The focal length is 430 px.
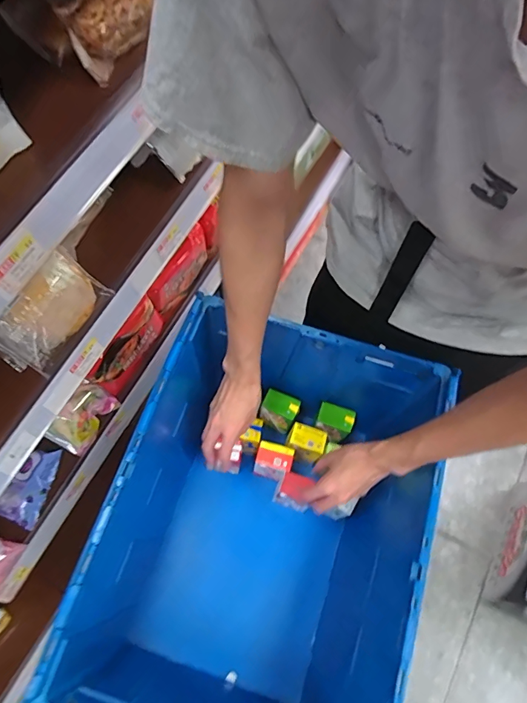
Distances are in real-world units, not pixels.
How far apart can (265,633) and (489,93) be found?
2.620 ft

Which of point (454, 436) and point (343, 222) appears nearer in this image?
point (454, 436)

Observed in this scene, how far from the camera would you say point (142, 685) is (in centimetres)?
59.2

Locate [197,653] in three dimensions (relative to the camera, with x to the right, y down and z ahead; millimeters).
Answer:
(-118, 540, 690)

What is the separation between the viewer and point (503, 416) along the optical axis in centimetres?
43.4

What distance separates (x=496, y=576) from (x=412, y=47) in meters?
1.236

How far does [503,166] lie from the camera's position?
0.294 m

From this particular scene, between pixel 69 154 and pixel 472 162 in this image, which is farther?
pixel 69 154

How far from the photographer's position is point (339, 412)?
79.4cm

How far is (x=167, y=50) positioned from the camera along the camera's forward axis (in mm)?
317

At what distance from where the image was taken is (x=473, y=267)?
1.740ft

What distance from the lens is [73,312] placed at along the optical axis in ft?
2.022

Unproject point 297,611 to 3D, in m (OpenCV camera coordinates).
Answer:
(0.060, 0.480, 0.733)

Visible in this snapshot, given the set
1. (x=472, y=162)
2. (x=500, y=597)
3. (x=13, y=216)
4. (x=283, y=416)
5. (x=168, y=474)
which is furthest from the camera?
(x=500, y=597)

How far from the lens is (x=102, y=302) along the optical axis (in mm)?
655

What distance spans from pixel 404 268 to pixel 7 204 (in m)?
0.462

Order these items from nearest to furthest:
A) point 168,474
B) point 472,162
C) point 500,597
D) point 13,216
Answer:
point 472,162, point 13,216, point 168,474, point 500,597

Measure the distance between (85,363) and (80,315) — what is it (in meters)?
0.072

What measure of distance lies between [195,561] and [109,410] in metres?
0.348

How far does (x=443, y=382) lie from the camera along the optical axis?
25.49 inches

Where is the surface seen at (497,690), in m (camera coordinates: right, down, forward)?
(0.596, 0.871, 1.031)

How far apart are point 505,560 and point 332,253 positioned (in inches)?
38.60
